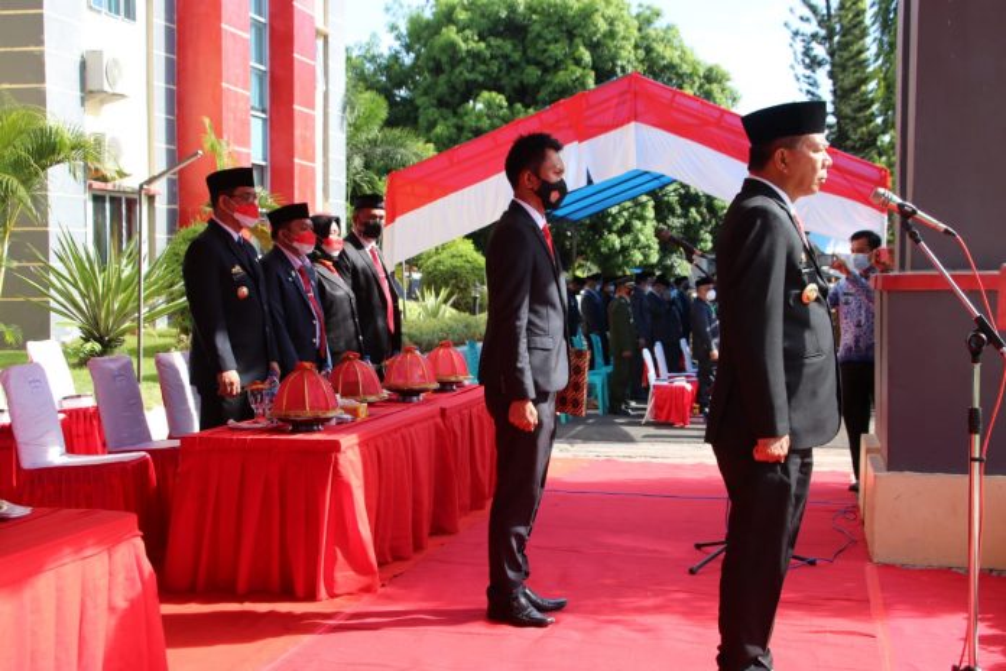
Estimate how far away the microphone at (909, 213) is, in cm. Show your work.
Edges: (873, 192), (957, 233)
Actual span across the line of sight ≈ 28.6 cm
Span in the image = sqrt((957 - 873)^2 + (233 - 192)^2) = 93 px
Focal length ≈ 1130 px
Distance = focal length * actual span / span in the image = 1130 * 28.6 / 93 = 347.5 cm
